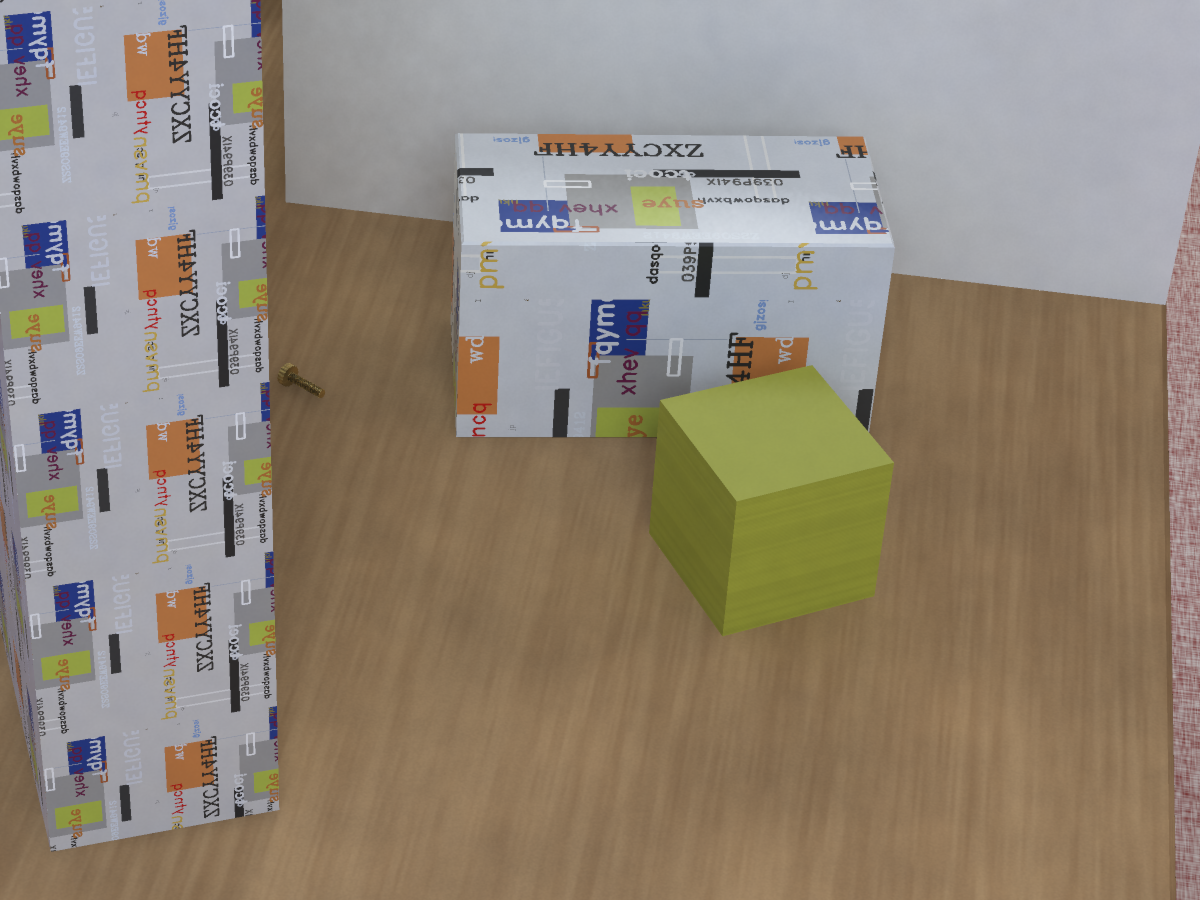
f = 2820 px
real distance point (72,105) to point (440,763) (cm) ... 23.5
camera-nearest of the cube at (769,498) and point (259,493) ... point (259,493)
farther from viewpoint point (142,758) vs the bolt at (292,377) ... bolt at (292,377)
the box at (658,274)–the bolt at (292,377) distance (cm) ... 12.5
